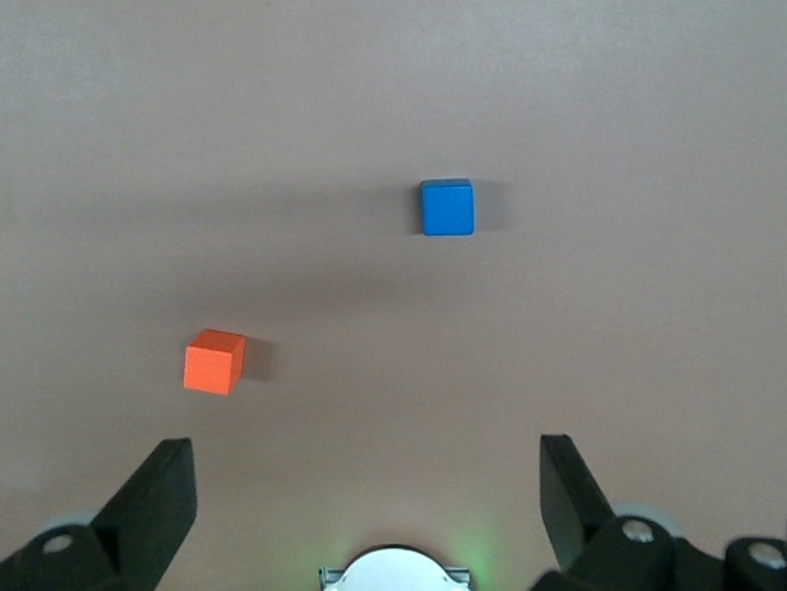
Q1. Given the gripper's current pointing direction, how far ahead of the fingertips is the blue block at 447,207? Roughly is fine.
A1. 42 cm

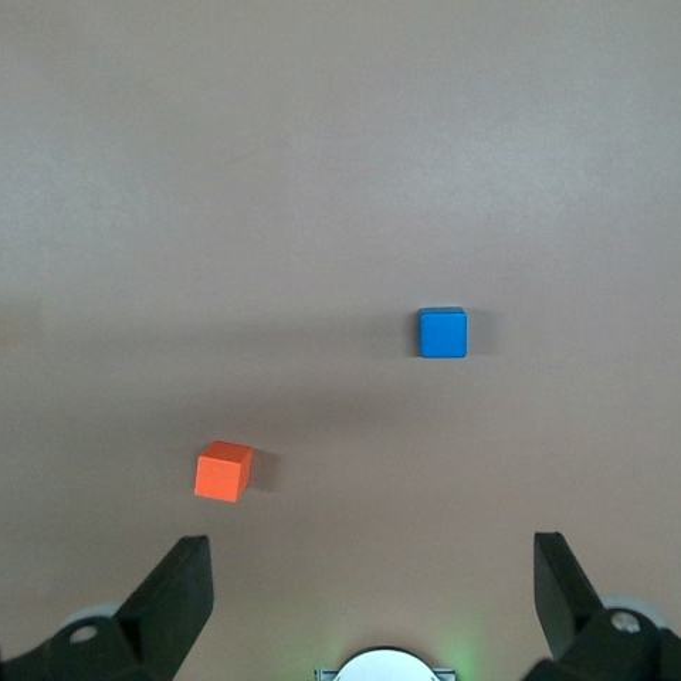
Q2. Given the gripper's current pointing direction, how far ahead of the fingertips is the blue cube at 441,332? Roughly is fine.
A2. 43 cm

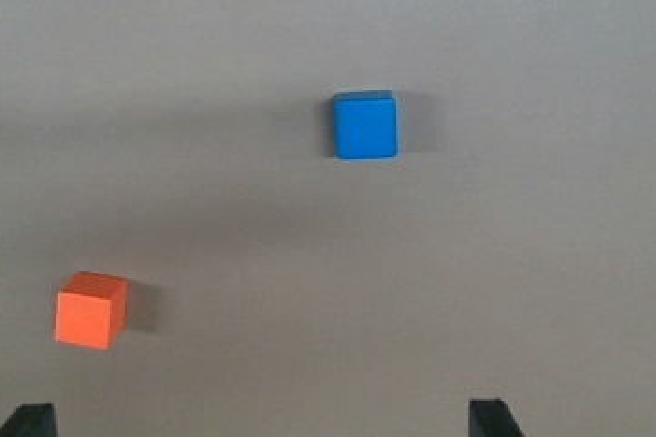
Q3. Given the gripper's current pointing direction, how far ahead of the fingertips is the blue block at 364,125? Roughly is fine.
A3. 42 cm

